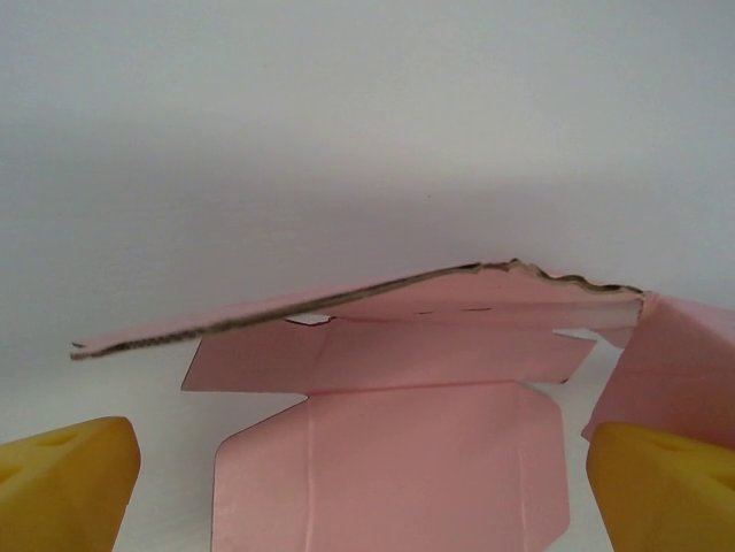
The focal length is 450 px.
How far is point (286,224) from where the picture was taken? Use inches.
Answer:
Close to 10.2 in.
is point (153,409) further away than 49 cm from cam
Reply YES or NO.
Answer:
NO.
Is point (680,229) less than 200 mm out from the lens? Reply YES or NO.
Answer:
NO.
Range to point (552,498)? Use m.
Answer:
Its depth is about 0.261 m.
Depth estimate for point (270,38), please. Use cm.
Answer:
That's 28.8 cm.
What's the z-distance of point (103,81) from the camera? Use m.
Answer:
The camera is 0.246 m from point (103,81).
